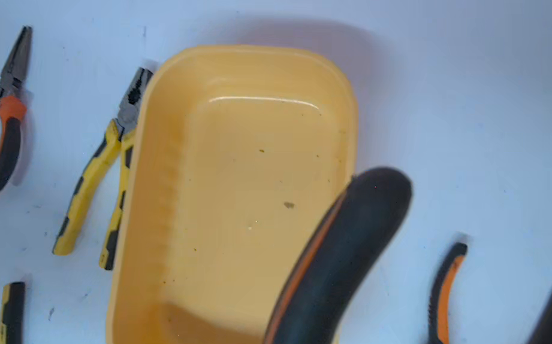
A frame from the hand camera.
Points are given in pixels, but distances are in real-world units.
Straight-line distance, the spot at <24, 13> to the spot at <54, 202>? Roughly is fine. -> 20 centimetres
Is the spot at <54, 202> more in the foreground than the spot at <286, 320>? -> No
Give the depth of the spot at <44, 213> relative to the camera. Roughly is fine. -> 39 centimetres
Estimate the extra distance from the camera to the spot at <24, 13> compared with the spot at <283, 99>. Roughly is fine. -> 8 centimetres
